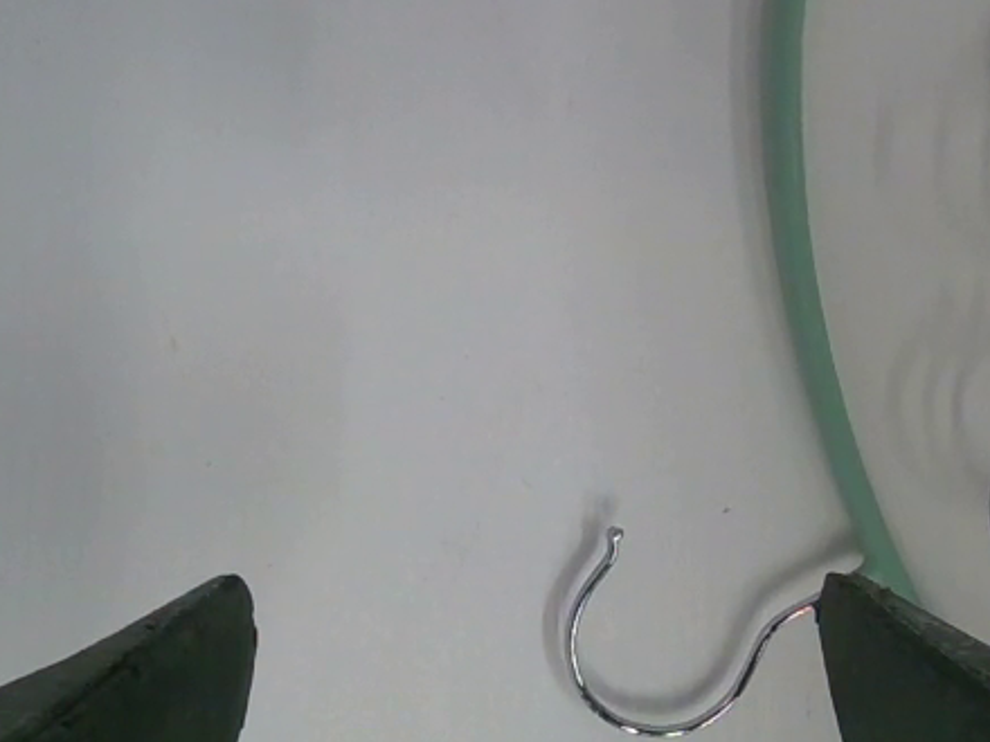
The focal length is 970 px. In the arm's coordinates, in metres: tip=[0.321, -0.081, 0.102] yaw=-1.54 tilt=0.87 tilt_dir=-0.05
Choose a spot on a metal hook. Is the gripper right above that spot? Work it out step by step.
Metal hook: pixel (610, 538)
Going straight down, the gripper lands at: (506, 546)
Offset right in the image ≈ 0.027 m
Offset up in the image ≈ 0.002 m
Image right, in the arm's axes = (cos(yaw), sin(yaw)) = (cos(-1.54), sin(-1.54)) = (0.031, -1.000)
Image up, in the arm's axes = (-sin(yaw), cos(yaw)) = (1.000, 0.031)
Move = offset right · image right + offset up · image up = 0.027 · (0.031, -1.000) + 0.002 · (1.000, 0.031) = (0.003, -0.027) m
Target = tip + move = (0.321, -0.081) + (0.003, -0.027) = (0.324, -0.108) m
Distance to move = √(0.003² + (-0.027)²) = 0.027 m
Lined up (within 0.02 m)? 0.027 ≥ 0.02, so no
